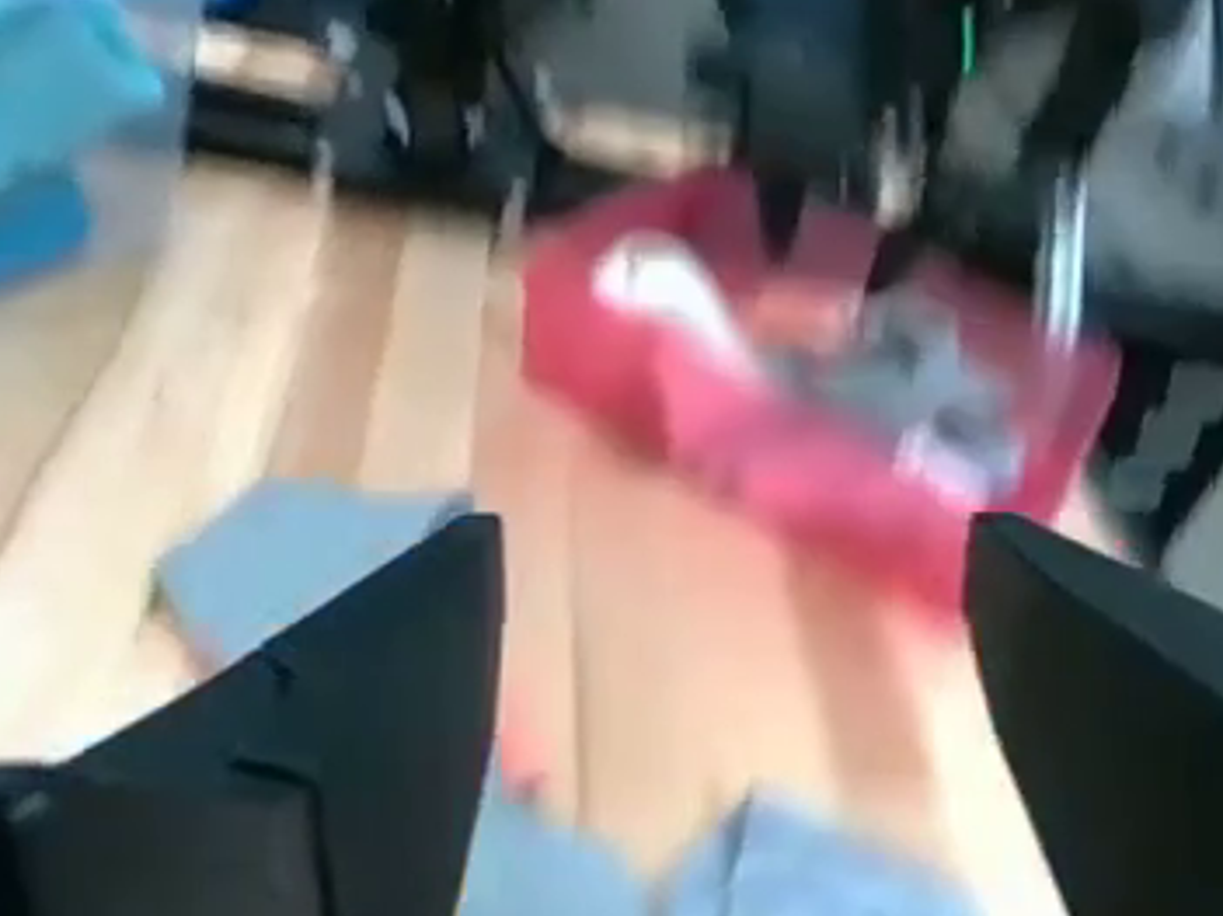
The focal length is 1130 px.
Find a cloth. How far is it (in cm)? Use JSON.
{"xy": [799, 910], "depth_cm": 32.3}
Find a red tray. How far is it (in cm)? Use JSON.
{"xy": [754, 444], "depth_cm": 48.1}
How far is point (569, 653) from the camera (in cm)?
40.8
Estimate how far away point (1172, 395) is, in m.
0.750
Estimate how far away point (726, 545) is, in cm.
47.9
